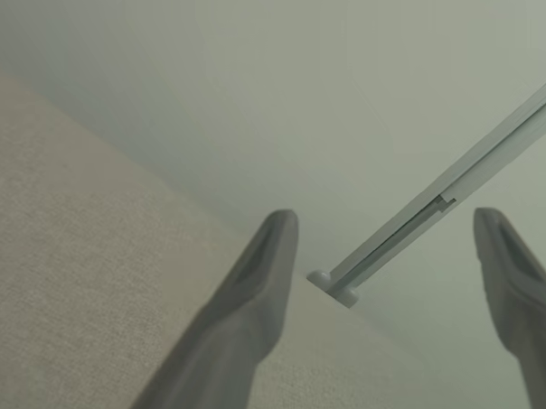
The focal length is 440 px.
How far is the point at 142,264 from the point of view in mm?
347

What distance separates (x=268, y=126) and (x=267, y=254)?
61.0 cm

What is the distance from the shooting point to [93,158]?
0.411 meters

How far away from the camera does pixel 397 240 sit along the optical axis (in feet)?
2.602

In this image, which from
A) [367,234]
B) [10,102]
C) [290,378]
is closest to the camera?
[290,378]

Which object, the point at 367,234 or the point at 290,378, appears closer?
the point at 290,378

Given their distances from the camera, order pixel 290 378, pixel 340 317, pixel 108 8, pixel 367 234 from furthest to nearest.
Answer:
pixel 367 234, pixel 108 8, pixel 340 317, pixel 290 378

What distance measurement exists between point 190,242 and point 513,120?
1.809 ft

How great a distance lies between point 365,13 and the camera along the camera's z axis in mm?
601

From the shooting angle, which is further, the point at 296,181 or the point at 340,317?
the point at 296,181

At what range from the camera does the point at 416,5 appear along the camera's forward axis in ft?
1.930

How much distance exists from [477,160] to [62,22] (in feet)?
2.070

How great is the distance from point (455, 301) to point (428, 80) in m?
0.464

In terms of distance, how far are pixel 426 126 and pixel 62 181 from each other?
1.671 ft

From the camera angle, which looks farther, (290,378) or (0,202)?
(290,378)

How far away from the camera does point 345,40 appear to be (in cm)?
62.1

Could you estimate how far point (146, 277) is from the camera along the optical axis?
0.339 meters

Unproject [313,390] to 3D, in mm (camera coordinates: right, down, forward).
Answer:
(32, 149, 360)

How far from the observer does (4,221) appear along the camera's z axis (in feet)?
0.987

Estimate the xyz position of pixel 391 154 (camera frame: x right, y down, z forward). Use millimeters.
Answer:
(191, -81, 702)

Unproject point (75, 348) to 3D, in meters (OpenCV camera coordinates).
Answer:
(-0.101, 0.076, 0.268)

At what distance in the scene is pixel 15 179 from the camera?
1.088 feet

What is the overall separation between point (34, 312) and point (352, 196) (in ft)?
1.777
